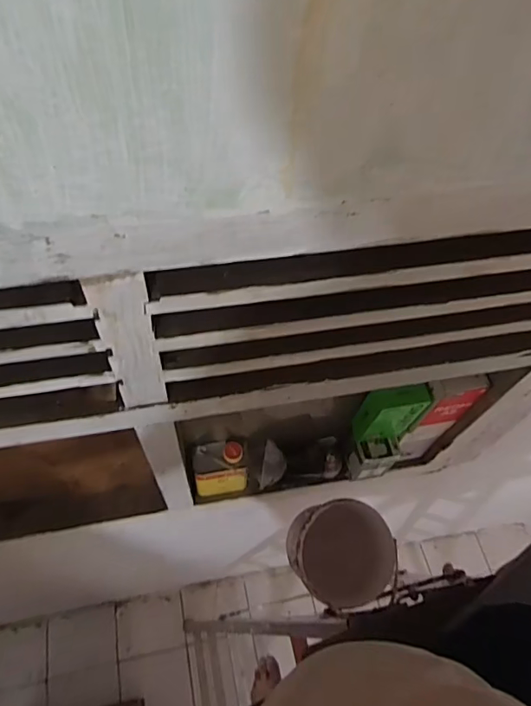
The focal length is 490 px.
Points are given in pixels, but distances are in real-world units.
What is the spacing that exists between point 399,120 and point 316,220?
9.6cm

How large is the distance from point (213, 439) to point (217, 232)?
2.311 feet

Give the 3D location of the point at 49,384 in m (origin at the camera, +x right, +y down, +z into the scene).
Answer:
(-0.252, 0.037, 0.573)

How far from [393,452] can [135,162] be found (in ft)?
2.939

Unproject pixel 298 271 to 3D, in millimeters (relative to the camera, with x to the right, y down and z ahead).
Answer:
(31, -79, 475)

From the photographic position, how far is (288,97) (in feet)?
0.955

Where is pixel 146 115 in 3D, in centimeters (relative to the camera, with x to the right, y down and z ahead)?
(-6.9, -13.9, 28.6)

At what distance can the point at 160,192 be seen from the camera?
13.19 inches

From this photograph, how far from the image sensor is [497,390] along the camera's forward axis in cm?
87.7

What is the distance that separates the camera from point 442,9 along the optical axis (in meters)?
0.267

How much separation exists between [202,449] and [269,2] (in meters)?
0.880

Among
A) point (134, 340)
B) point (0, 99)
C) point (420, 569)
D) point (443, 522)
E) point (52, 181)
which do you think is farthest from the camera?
point (420, 569)

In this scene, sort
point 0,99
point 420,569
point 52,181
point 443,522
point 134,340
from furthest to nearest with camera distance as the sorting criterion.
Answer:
point 420,569 > point 443,522 > point 134,340 > point 52,181 > point 0,99

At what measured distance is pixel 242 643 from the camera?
5.462 feet

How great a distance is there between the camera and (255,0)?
0.246 m

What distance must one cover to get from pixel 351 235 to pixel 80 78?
23.9 centimetres

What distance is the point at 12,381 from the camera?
22.02 inches

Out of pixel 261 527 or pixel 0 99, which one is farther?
pixel 261 527

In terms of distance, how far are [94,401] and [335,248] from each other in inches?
14.57

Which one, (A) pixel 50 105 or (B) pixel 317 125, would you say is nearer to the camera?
(A) pixel 50 105

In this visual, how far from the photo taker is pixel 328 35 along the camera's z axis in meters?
0.267

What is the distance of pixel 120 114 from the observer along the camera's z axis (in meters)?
0.282

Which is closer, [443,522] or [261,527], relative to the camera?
[443,522]
